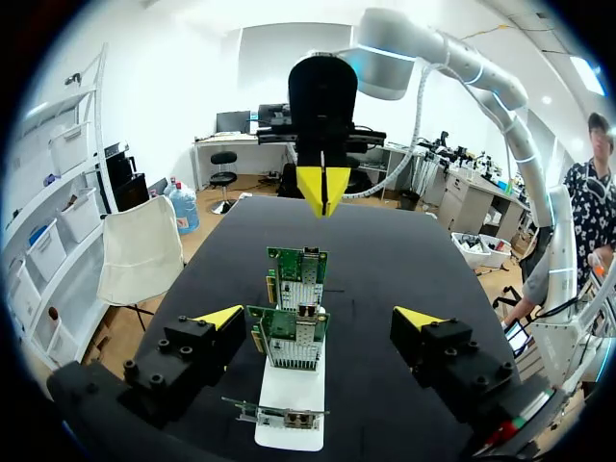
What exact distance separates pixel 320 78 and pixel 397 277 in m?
0.375

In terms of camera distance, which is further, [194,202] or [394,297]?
[194,202]

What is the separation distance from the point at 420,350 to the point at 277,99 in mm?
3158

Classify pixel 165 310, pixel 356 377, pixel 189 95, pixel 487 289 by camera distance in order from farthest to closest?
pixel 189 95 > pixel 487 289 > pixel 165 310 > pixel 356 377

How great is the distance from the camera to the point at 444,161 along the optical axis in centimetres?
173.8

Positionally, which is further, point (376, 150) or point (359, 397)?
point (376, 150)

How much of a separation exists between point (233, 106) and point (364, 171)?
225.7cm

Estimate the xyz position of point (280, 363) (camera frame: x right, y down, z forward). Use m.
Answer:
(-0.044, 0.152, 0.204)

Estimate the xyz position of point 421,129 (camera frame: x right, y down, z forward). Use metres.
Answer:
(1.513, -1.549, 2.383)

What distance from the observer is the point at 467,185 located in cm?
140.9

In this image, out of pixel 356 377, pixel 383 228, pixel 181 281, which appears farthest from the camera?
pixel 383 228

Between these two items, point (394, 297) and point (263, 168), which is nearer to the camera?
point (394, 297)

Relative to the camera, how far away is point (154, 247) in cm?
88.2

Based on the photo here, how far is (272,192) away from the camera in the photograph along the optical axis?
261.9 centimetres

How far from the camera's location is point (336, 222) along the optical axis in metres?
0.555

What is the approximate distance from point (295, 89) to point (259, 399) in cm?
35.3

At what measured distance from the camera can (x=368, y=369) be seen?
234 mm

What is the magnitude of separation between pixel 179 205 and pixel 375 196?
7.927 ft

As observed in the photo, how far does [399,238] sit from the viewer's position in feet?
1.691

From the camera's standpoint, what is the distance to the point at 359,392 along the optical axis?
0.204 m

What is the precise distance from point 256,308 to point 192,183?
9.559 ft

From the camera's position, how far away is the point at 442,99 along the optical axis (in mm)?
2035

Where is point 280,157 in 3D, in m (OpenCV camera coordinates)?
(-0.543, -1.152, 2.799)
